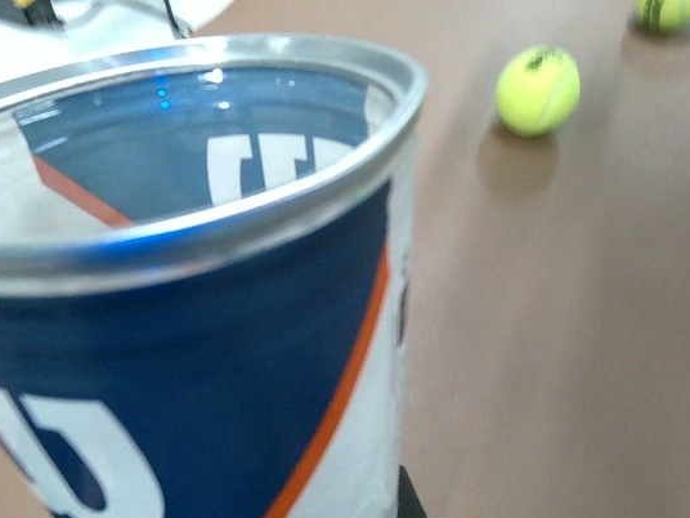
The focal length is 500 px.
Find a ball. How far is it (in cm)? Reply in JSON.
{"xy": [540, 84], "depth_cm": 42.1}
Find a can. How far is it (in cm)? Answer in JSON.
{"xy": [147, 248], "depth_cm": 5.8}
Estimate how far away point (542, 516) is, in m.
0.291
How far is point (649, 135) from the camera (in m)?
0.447
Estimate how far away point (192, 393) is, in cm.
7.3
